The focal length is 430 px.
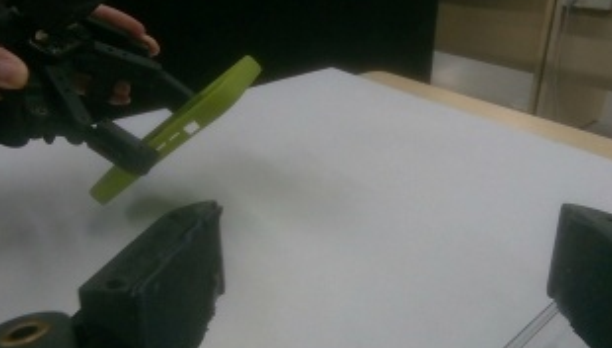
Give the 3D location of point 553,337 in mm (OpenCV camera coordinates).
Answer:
(134, 88, 216)

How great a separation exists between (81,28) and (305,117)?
10.35 inches

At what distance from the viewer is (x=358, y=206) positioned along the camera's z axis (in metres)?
0.348

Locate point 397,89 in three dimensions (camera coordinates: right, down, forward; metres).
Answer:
(0.129, -0.116, 0.593)

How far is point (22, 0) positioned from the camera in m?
0.276

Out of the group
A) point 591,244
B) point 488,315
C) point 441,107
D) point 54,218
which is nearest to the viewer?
point 591,244

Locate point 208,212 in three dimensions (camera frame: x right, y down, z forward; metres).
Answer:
(-0.020, 0.008, 0.091)

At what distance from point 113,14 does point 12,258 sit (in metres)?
0.194

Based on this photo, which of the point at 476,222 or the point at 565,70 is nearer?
the point at 476,222

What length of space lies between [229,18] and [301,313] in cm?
85.8

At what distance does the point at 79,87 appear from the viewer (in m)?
0.357

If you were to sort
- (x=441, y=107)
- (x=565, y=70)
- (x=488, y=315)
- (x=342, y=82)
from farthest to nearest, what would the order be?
(x=565, y=70)
(x=342, y=82)
(x=441, y=107)
(x=488, y=315)

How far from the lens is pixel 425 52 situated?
4.831 feet

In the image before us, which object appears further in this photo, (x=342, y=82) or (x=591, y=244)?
(x=342, y=82)

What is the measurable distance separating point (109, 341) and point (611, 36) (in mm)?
1803

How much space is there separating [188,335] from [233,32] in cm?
99.0

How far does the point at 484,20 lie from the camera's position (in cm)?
180.4

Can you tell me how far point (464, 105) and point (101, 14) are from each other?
1.437 ft

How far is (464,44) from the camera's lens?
193.3cm

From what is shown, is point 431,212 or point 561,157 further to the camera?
point 561,157

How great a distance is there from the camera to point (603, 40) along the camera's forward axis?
1434 millimetres

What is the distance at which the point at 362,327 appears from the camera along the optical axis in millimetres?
238

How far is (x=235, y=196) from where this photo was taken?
0.378 m
